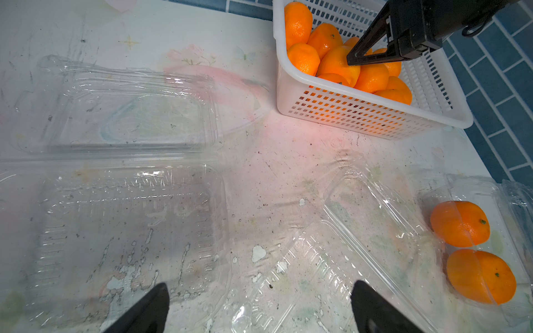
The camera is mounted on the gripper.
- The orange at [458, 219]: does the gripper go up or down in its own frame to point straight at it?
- down
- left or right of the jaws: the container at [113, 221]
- left
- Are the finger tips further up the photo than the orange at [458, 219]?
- no
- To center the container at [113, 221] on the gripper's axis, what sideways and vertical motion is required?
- left 16.9 cm, then down 5.1 cm
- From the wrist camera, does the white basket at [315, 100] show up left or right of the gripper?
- right
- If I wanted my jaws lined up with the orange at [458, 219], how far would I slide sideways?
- right 31.9 cm
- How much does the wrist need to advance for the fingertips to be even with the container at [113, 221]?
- 10.9 cm
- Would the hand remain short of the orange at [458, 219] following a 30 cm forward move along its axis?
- no
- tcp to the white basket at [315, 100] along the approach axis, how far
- 24.0 cm
